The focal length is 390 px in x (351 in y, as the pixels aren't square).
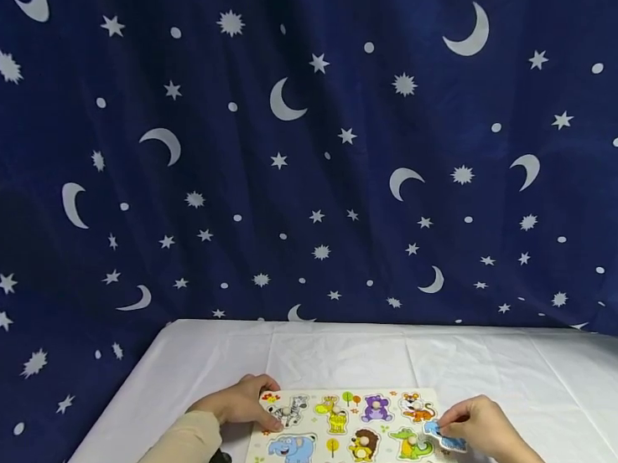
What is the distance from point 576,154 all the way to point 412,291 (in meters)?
0.40

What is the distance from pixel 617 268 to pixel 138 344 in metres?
0.86

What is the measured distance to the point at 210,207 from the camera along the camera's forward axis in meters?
0.72

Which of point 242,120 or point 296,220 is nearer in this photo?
point 242,120

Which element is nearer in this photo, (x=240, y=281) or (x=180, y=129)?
(x=180, y=129)

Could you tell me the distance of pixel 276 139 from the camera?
0.65 m

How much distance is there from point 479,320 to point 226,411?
556mm

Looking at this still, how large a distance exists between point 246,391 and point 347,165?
419 mm

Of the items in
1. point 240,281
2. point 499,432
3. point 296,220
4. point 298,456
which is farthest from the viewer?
point 240,281

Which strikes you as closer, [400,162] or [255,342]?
[400,162]

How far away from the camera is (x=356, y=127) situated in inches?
23.50

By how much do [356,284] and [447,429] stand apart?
1.145 ft

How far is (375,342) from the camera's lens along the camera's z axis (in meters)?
0.77

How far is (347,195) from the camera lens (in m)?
0.69

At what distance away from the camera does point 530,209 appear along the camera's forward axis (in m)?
0.63

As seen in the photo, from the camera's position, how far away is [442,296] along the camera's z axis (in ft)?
2.52

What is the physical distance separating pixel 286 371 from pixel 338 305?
18.8 centimetres

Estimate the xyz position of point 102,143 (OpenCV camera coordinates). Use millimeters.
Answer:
(-292, -139, 625)

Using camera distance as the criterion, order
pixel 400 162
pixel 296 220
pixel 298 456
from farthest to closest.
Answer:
pixel 296 220 → pixel 400 162 → pixel 298 456

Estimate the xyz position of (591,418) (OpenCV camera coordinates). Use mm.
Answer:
(467, 344, 555)

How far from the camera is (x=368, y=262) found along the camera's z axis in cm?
74.9

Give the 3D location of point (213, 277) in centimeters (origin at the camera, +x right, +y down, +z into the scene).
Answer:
(-18.5, 10.2, 79.6)

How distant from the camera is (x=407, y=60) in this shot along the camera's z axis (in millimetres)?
545
